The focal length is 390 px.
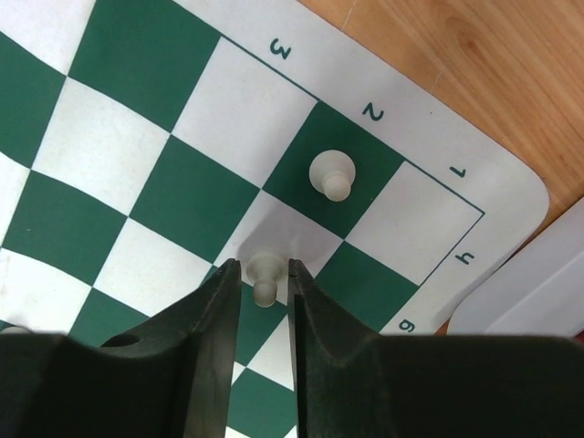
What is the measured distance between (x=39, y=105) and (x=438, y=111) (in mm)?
136

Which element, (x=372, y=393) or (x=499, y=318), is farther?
(x=499, y=318)

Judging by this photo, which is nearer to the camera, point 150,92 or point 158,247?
point 150,92

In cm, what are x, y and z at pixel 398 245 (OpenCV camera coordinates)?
(4.0, 1.0, 15.1)

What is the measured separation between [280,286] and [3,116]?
0.385ft

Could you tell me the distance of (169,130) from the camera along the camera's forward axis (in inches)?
5.29

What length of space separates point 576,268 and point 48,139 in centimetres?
18.6

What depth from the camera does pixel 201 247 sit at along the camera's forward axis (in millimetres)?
152

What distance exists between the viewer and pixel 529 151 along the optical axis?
0.139 metres

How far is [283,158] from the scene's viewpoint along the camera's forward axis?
5.44 inches

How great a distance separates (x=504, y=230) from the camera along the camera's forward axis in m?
0.149

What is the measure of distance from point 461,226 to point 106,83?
0.136 m

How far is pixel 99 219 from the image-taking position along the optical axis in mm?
147

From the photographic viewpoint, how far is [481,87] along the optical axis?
0.131 m

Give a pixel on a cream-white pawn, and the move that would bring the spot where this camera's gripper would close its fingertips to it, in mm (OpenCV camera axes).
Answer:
[265, 274], offset (1, 2, -2)

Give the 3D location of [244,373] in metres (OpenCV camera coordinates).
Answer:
(-0.022, 0.069, 0.175)

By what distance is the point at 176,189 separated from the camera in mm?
142

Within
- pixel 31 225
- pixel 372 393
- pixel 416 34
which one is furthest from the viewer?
pixel 31 225
